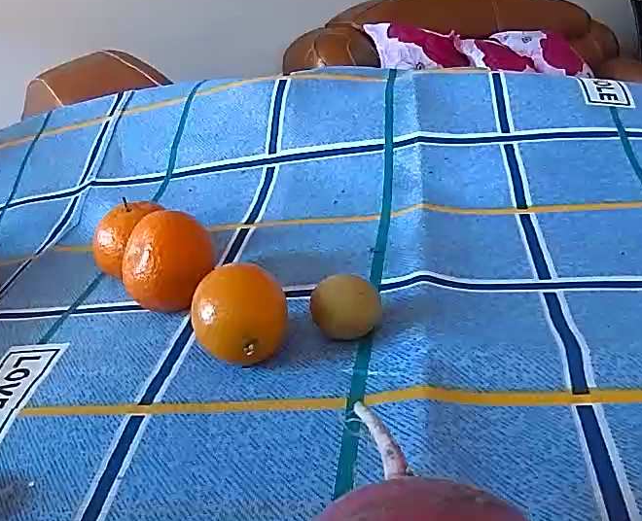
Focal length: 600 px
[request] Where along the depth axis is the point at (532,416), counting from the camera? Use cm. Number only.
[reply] 17.6
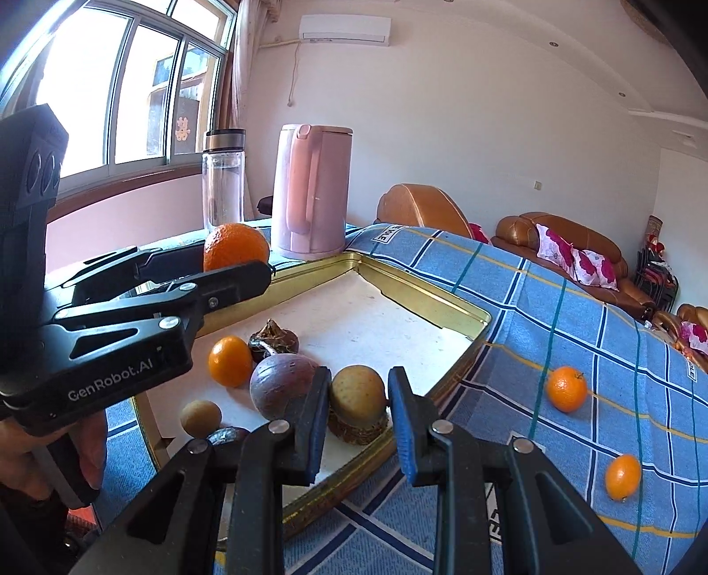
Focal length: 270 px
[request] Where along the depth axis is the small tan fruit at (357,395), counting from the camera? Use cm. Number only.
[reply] 10.2
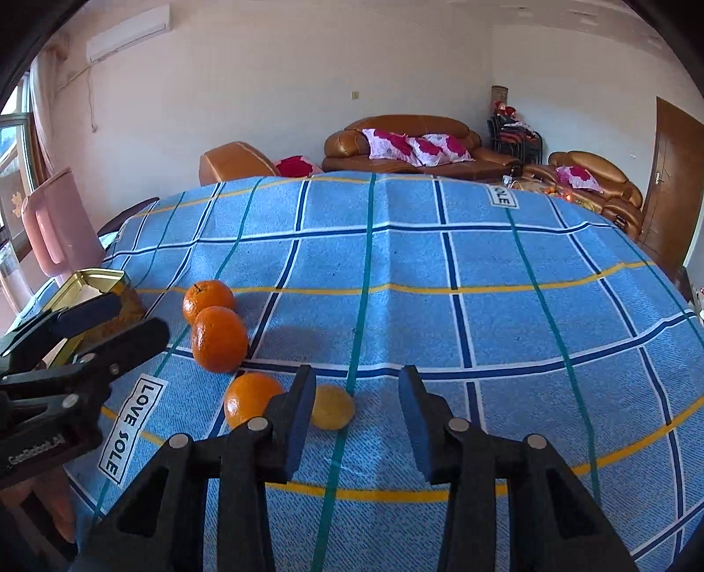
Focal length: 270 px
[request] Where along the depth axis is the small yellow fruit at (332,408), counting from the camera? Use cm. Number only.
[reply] 13.3
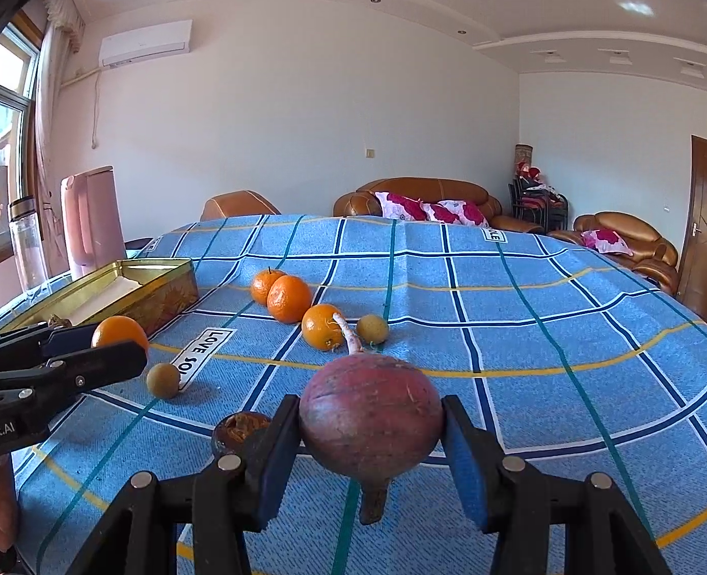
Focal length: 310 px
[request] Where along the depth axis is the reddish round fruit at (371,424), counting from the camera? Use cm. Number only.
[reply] 8.8
